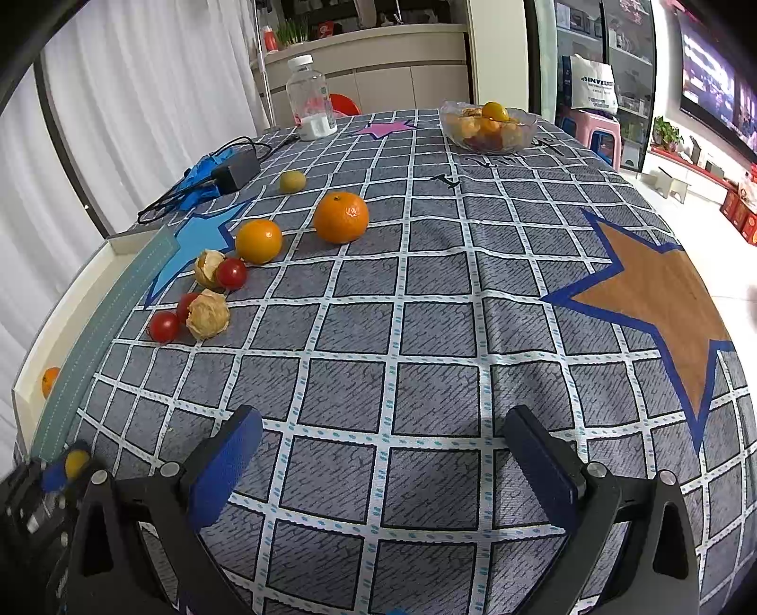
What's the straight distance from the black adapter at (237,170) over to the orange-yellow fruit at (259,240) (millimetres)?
222mm.

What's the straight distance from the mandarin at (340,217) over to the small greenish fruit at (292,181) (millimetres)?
128mm.

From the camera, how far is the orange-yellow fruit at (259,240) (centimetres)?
18.4cm.

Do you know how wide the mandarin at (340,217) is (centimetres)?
3.9cm.

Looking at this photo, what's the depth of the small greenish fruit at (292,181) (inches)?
10.4in.

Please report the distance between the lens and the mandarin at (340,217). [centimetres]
18.3cm.

